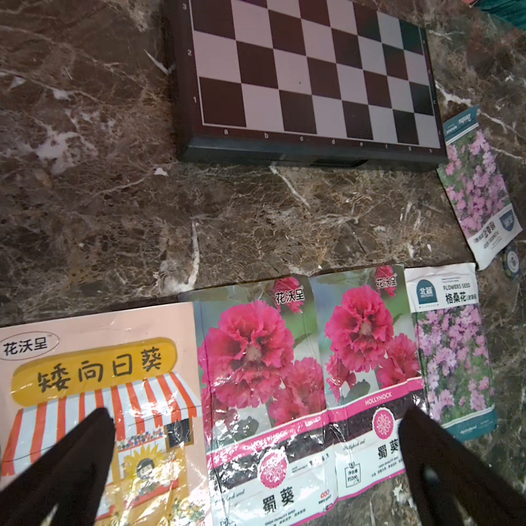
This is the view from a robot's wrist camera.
(1) Suppose a check flags an error unless the magenta-flower seed packet @ <470, 176> sits right of the gripper from the camera's view. Would the check pass?
Solution: yes
(2) If you kept only the pixel columns with index above width / 2, would the magenta-flower seed packet @ <470, 176> still be visible?
Solution: yes
